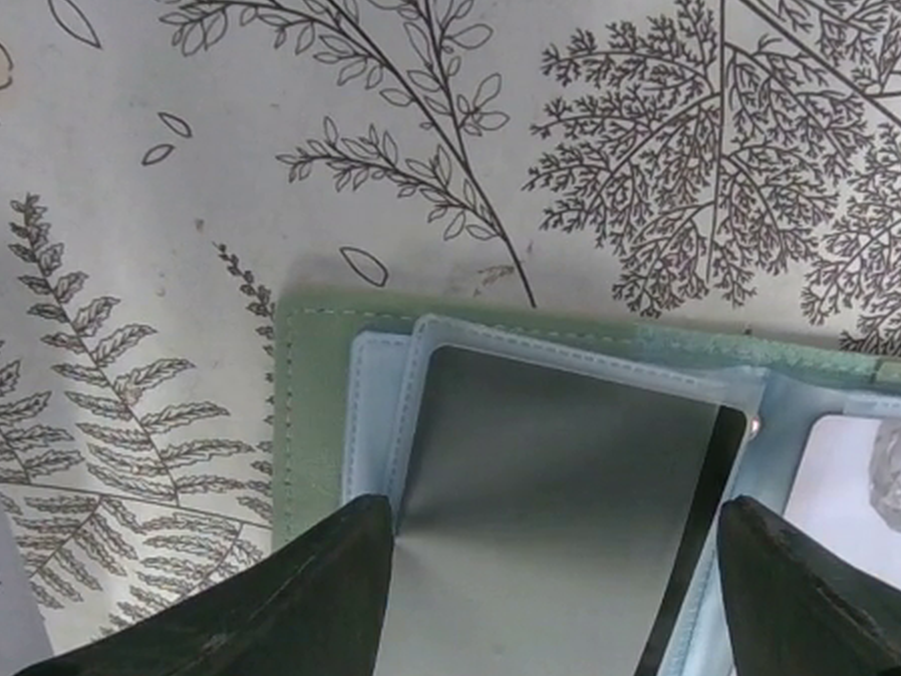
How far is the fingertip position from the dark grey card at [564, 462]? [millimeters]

10mm.

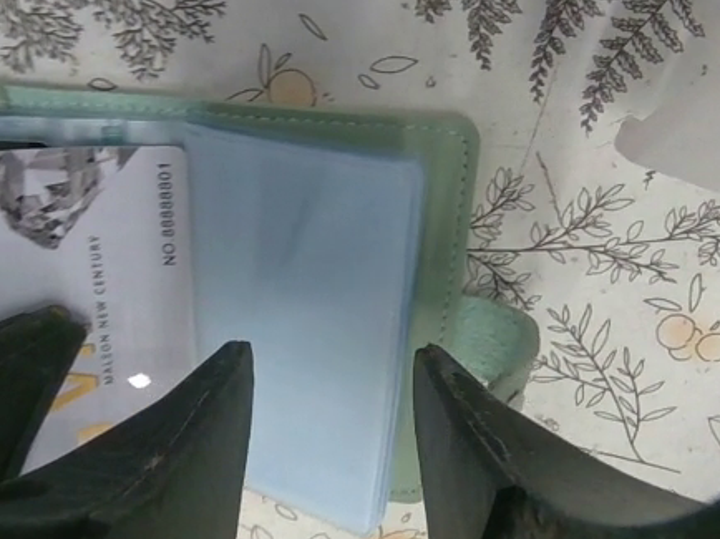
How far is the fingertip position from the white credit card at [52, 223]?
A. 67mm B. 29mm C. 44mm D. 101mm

A. 67mm

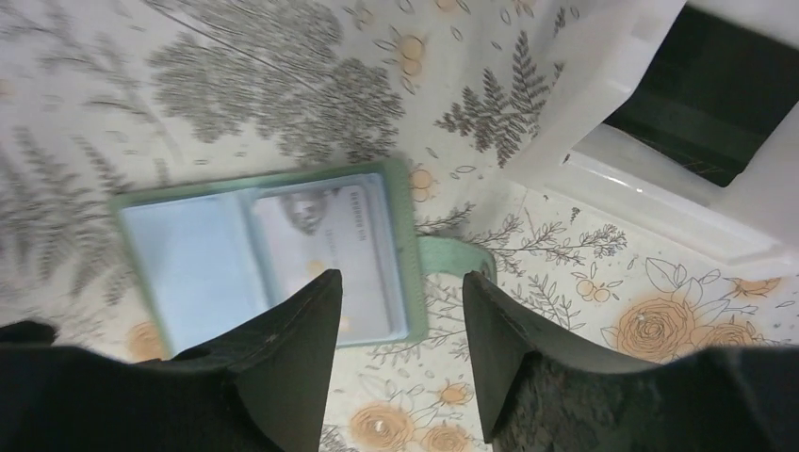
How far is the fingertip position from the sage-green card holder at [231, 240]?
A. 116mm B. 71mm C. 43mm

A. 116mm

